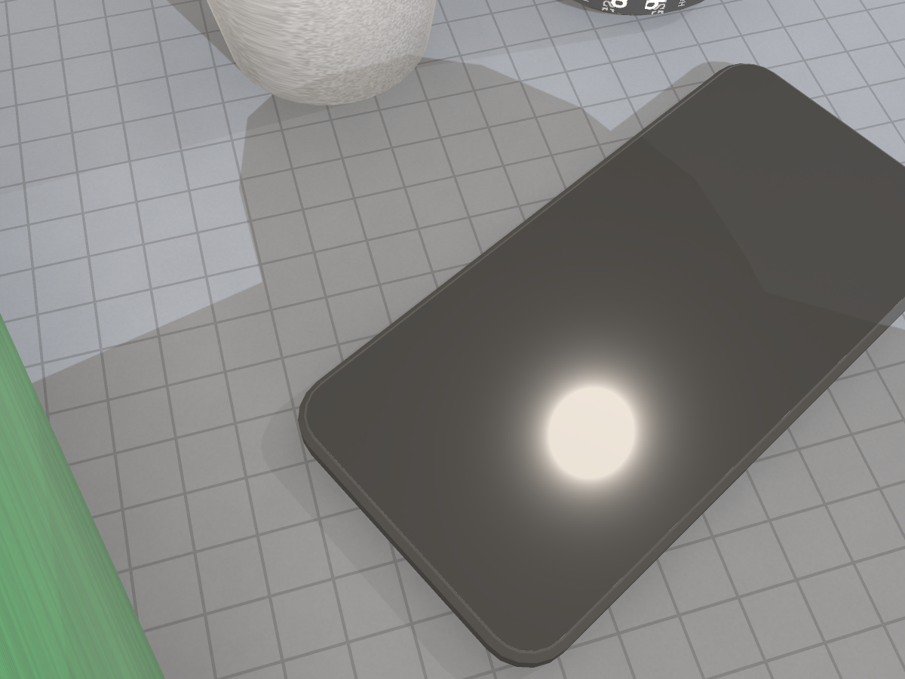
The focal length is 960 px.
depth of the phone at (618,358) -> Approximately 8.4 in
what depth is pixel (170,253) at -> Approximately 9.2 in
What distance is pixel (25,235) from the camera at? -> Approximately 9.2 in
